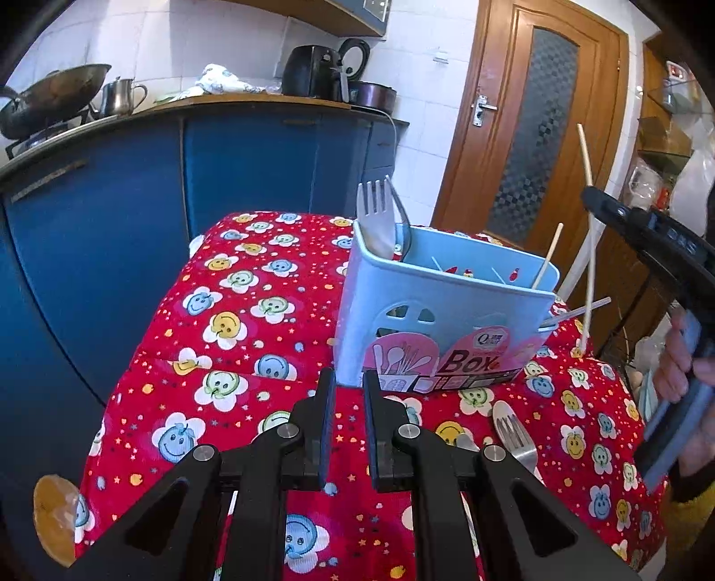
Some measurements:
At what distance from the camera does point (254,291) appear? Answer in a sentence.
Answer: I'd estimate 27.3 cm.
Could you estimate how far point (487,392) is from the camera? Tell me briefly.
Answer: 21.6 cm.
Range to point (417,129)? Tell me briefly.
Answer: Looks like 124.1 cm.
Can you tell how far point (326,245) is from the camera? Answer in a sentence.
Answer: I'd say 37.1 cm.
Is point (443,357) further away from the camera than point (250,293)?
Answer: No.
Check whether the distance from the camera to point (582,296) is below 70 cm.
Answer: No.
